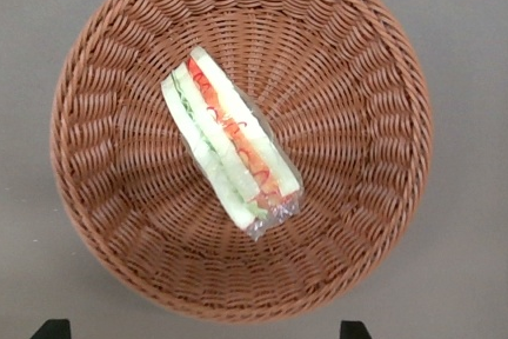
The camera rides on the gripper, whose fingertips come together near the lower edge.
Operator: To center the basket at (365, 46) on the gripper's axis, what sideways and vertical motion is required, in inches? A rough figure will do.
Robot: Right: 4 inches, up: 5 inches.
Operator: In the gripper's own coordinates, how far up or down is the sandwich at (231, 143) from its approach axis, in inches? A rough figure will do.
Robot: Up: 2 inches.
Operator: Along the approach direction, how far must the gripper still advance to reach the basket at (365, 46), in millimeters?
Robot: 214 millimeters.
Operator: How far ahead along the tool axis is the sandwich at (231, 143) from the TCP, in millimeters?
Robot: 149 millimeters.
